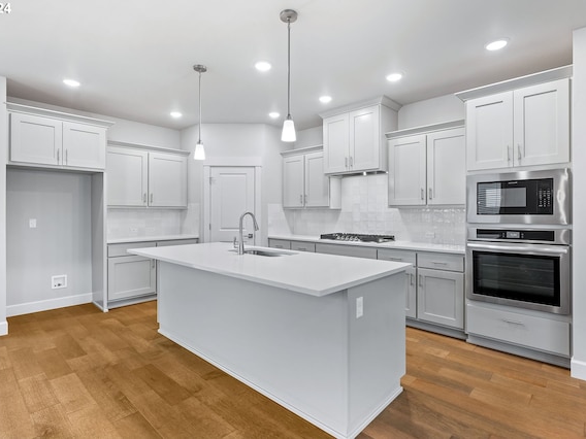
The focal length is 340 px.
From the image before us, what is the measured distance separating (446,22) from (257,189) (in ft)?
11.1

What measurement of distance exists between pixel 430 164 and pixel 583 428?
2616 mm

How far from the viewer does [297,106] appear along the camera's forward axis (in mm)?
4488

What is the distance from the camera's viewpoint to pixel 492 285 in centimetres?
311

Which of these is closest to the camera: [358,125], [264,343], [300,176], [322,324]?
[322,324]

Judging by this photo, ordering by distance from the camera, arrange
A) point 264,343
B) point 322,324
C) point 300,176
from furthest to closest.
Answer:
1. point 300,176
2. point 264,343
3. point 322,324

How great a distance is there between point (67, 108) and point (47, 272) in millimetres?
2219

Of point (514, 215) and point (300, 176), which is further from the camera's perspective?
point (300, 176)

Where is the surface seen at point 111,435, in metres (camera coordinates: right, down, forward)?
(-1.04, 1.25, 1.97)

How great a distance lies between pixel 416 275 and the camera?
3656 mm

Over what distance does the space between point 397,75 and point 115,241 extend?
3.97 metres

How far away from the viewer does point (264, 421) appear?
6.86 ft

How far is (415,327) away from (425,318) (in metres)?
0.22

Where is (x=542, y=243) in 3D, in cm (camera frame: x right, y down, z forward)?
(209, 20, 284)

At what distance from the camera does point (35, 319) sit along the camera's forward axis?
4.06 meters

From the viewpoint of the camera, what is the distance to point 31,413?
2.18 m

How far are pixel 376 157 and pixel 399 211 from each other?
80cm

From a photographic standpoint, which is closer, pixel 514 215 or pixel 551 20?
pixel 551 20

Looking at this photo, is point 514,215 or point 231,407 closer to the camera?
point 231,407

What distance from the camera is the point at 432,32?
8.71 ft

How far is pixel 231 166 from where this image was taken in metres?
5.30

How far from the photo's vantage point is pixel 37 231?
14.4 ft

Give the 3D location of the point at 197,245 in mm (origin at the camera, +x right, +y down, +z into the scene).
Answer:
(-1024, 283, 3658)
